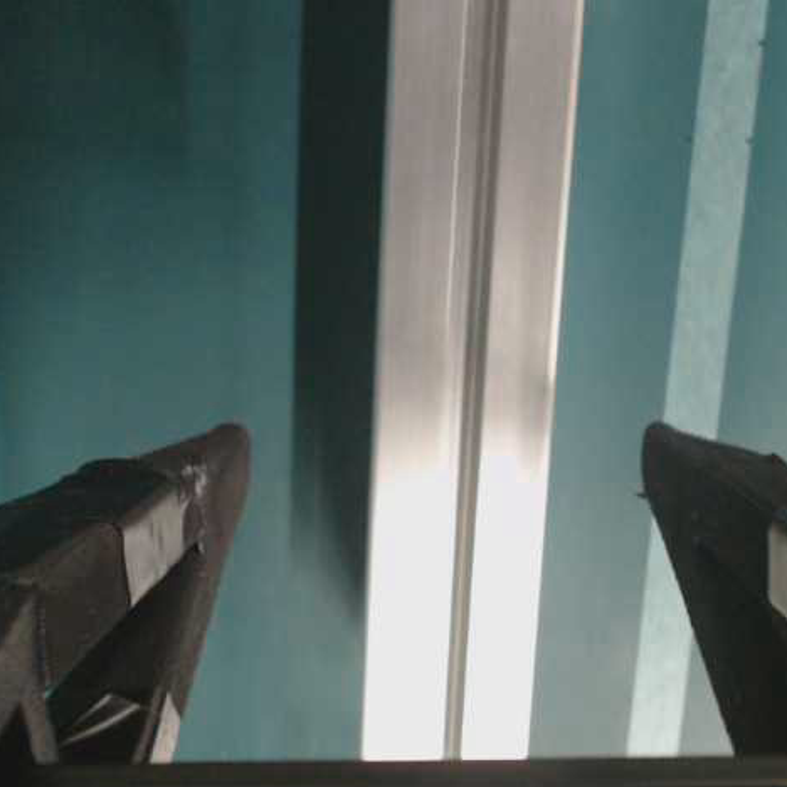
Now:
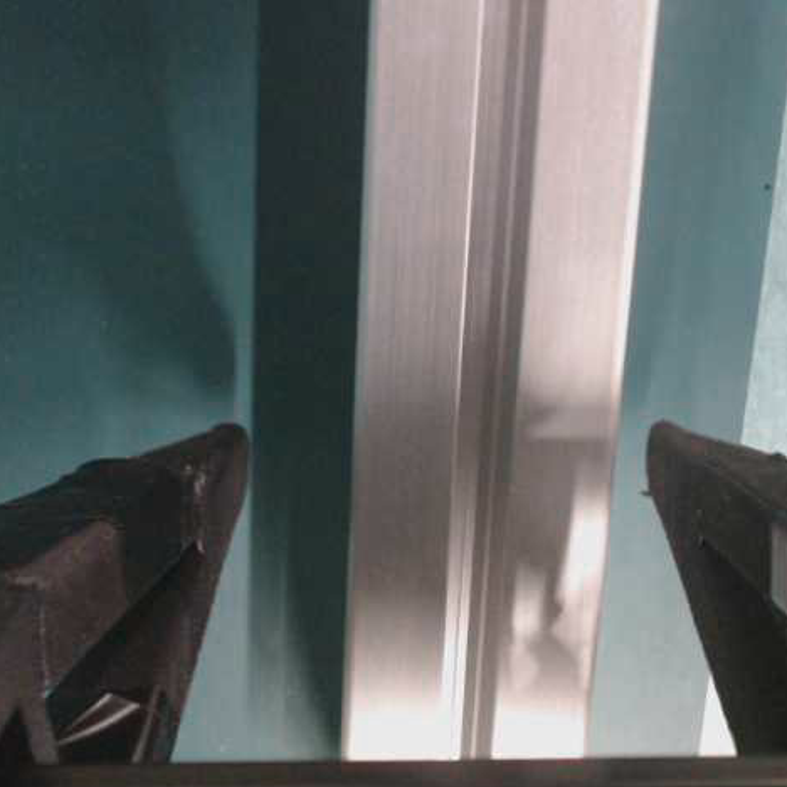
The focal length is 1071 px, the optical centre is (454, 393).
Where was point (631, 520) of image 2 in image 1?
[592, 413]
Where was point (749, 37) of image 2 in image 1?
[669, 26]
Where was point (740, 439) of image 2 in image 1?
[676, 346]
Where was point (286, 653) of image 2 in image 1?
[319, 530]
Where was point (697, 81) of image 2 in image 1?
[630, 61]
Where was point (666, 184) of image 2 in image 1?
[610, 143]
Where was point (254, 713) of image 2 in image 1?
[294, 581]
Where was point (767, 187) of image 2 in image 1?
[689, 143]
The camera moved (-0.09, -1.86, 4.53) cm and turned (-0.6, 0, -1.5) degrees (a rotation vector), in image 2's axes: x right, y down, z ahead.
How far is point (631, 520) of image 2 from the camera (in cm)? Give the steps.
Same point in image 1: (592, 413)
Lens distortion: small
With the camera's turn undone = (592, 413) rotated by (0.6, 0, 1.5) degrees = (592, 405)
Disparity in y = 405 - 520 = -115 px
Pixels from centre = 405 - 393 = 12 px
Depth = (focal length * move down - pixels from centre * move ahead) / disparity = (1071 * (-1.86) - 12 * 4.53) / (-115) = (-1992.06 - 54.36) / (-115) = -2046.42 / (-115) = 17.8 cm
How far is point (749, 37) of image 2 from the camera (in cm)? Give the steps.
Same point in image 1: (669, 26)
Lens distortion: small
With the camera's turn undone = (669, 26) rotated by (0.6, 0, 1.5) degrees = (679, 19)
Disparity in x = 679 - 749 = -70 px
Pixels from centre = 679 - 454 = 225 px
Depth = (focal length * move right - pixels from centre * move ahead) / disparity = (1071 * (-0.09) - 225 * 4.53) / (-70) = (-96.39 - 1019.25) / (-70) = -1115.64 / (-70) = 15.9 cm
